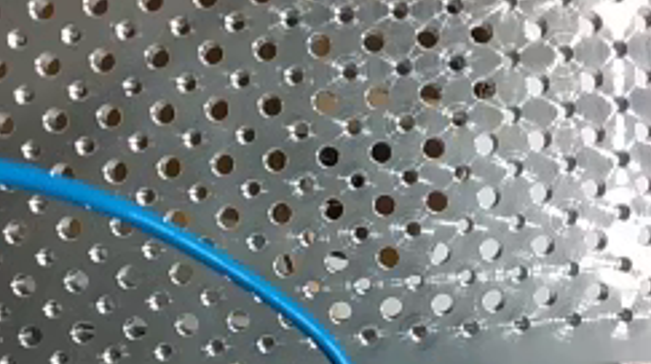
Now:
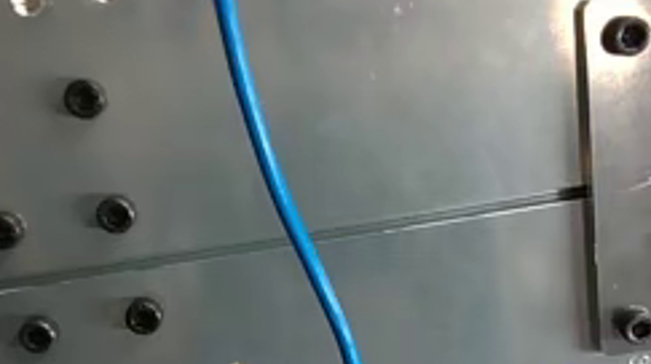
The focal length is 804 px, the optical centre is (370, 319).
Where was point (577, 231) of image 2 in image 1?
out of view
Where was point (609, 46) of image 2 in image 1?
out of view
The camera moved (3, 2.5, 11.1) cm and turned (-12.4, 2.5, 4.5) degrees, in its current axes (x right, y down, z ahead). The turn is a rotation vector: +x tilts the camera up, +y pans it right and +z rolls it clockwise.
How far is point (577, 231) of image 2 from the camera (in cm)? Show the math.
In image 1: out of view, so can't triangulate
Depth ≈ 23.1 cm
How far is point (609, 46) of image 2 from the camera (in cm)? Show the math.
In image 1: out of view, so can't triangulate
Depth ≈ 20.8 cm
